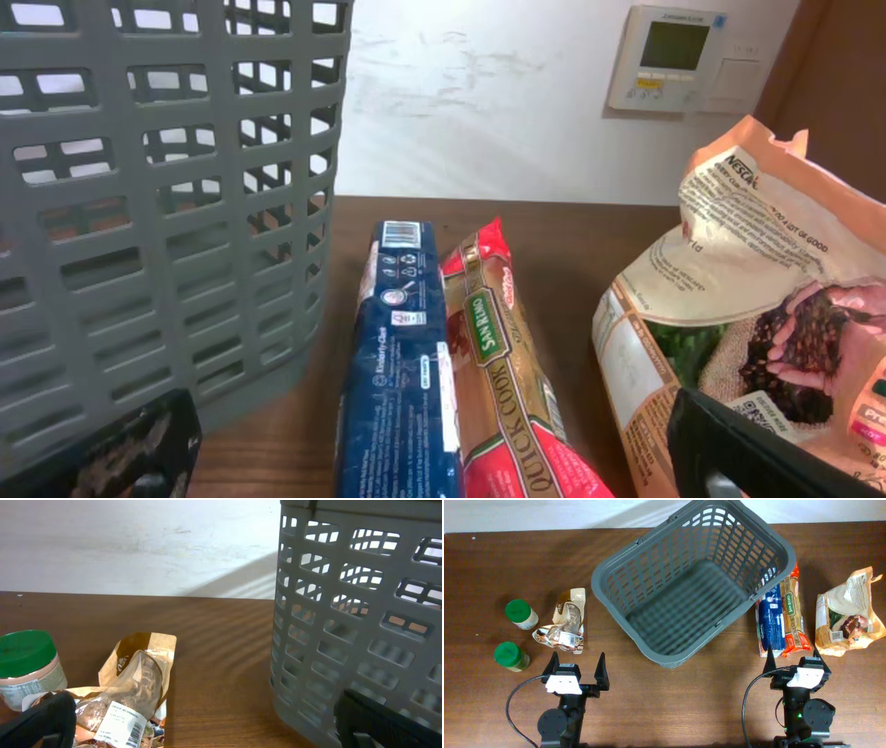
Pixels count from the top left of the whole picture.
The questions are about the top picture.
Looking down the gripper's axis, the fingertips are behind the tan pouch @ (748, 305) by 0.143 m.
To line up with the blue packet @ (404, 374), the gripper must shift left.
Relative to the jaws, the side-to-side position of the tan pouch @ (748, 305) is 0.172 m to the right.
